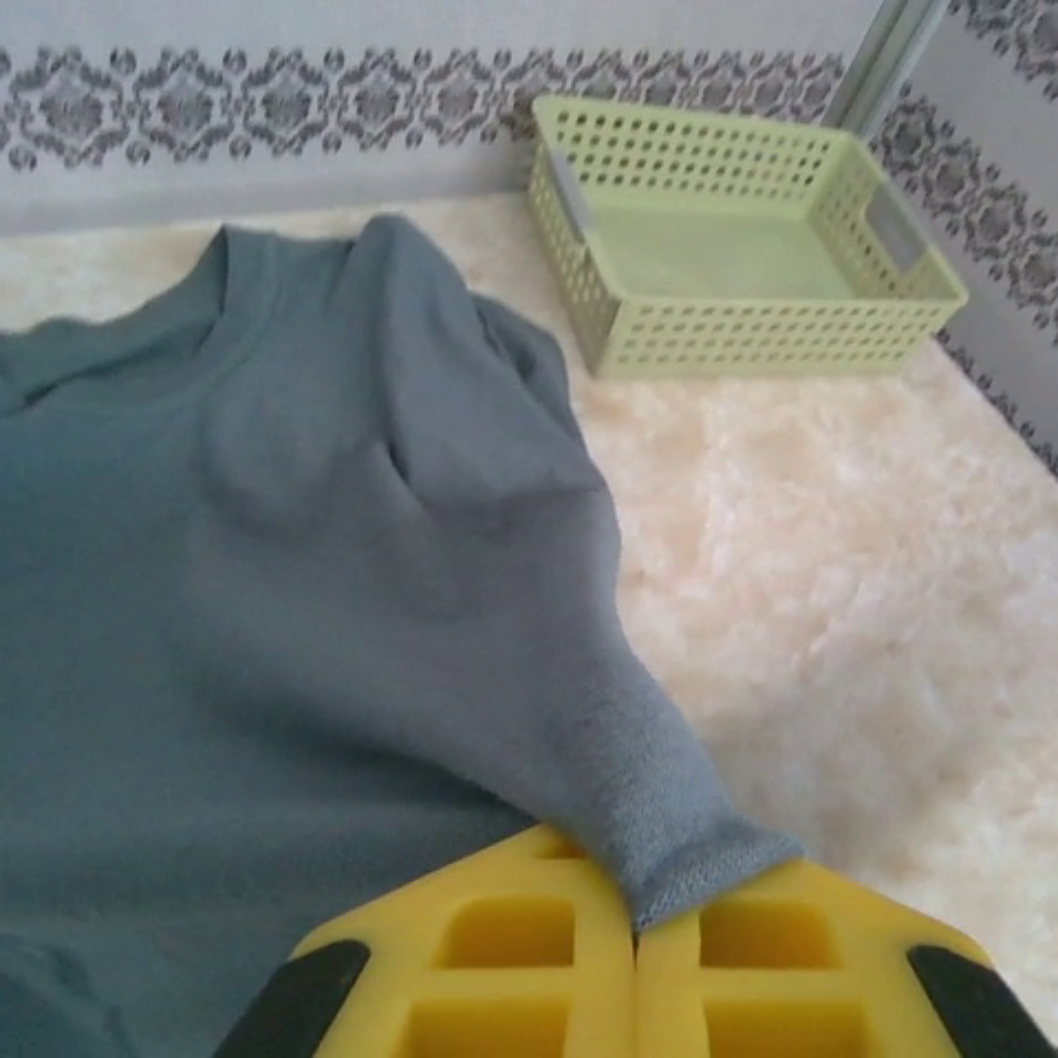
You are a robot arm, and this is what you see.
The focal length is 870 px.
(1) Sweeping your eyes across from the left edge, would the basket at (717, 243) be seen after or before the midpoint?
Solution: after
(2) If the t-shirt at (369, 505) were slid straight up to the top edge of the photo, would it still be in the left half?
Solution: yes
